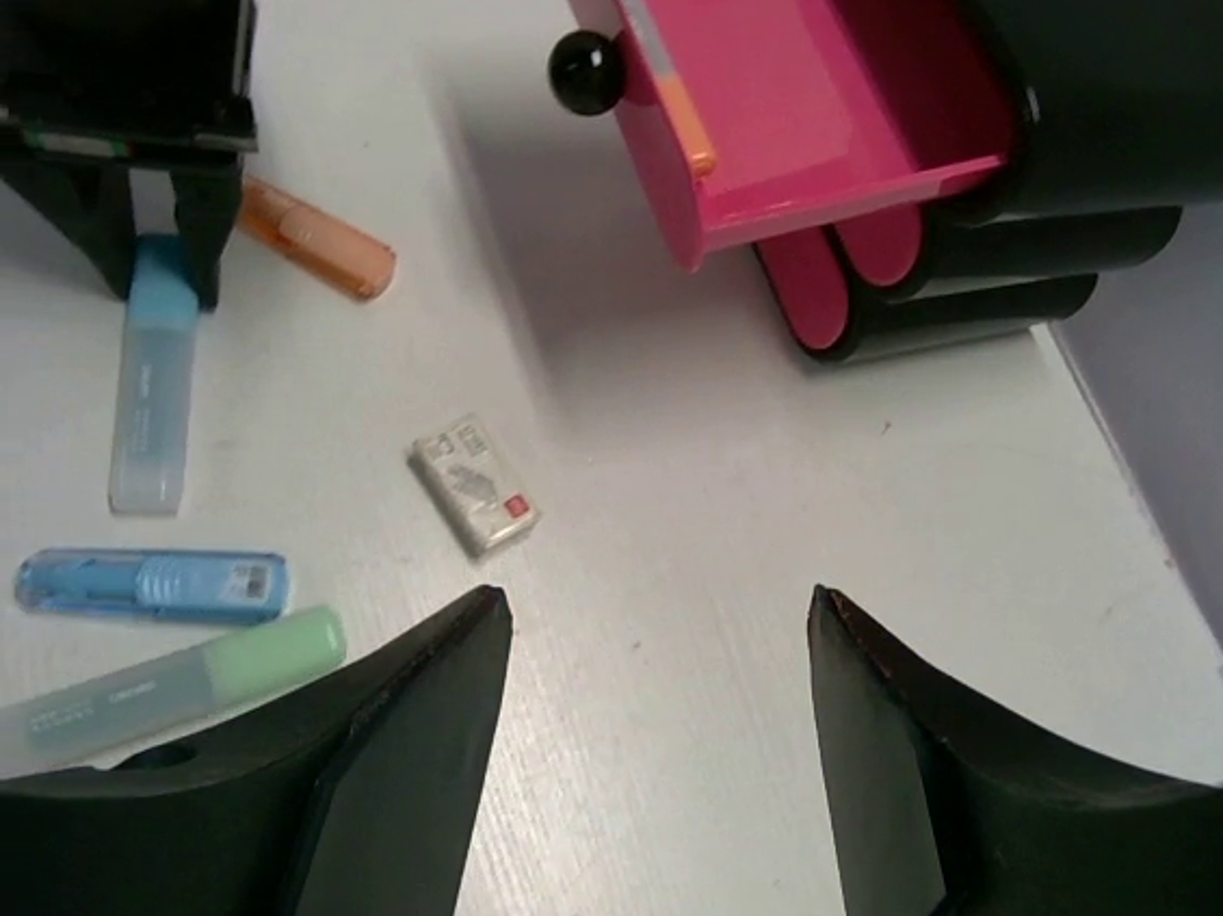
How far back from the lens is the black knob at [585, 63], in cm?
Maybe 32.1 cm.
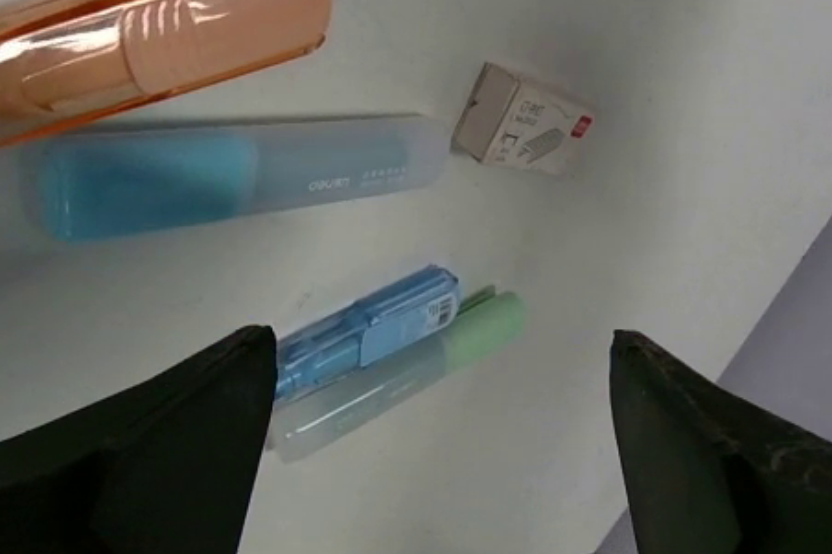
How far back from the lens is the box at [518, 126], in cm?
Maybe 24.0 cm.
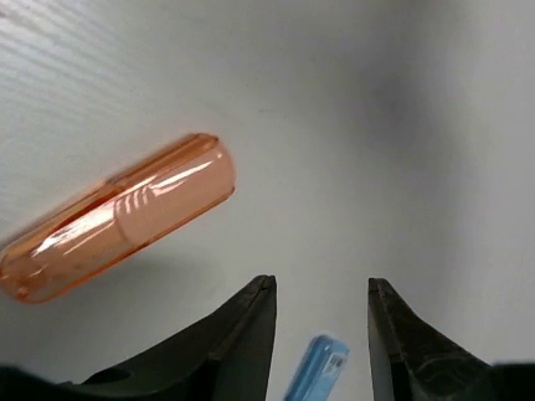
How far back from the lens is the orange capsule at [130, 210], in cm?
Maybe 16.1 cm.
